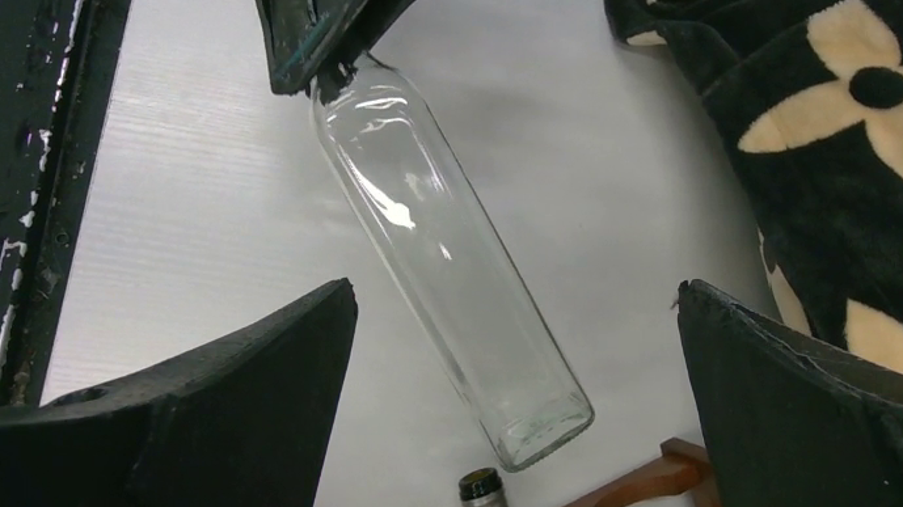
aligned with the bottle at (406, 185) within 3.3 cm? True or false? false
